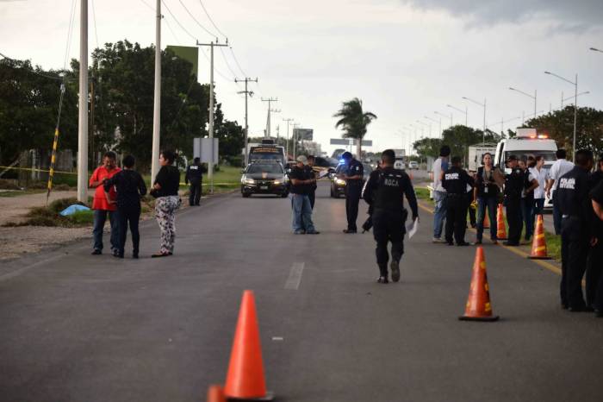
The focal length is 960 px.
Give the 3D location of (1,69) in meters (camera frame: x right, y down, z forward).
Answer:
(-16.02, -7.01, 51.28)

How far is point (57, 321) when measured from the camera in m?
9.59

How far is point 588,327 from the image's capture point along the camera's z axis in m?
9.55

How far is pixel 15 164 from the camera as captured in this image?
54.5 meters

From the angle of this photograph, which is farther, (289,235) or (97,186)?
(289,235)

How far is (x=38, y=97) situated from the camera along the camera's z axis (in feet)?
170

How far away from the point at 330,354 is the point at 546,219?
2332cm

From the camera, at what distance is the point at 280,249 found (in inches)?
703

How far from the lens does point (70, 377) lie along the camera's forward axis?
7.11 metres

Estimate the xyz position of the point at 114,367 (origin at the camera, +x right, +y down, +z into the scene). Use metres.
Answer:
(-1.45, 1.29, 7.45)

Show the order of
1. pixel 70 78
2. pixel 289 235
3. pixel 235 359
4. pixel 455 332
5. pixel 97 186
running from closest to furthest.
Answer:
pixel 235 359 → pixel 455 332 → pixel 97 186 → pixel 289 235 → pixel 70 78

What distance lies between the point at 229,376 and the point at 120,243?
10251 millimetres

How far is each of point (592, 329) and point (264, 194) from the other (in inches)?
1492

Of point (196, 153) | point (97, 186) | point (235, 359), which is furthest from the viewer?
point (196, 153)

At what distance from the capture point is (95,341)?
852cm

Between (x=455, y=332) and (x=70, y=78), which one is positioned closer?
(x=455, y=332)

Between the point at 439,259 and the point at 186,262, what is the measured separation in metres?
4.30

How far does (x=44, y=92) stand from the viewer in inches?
2040

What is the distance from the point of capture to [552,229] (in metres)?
24.9

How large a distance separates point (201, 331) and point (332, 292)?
10.4ft

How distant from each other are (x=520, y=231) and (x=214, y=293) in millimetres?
9540

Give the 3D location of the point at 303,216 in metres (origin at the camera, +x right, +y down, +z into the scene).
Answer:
(0.05, 0.37, 22.02)

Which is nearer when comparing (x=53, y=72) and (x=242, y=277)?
(x=242, y=277)
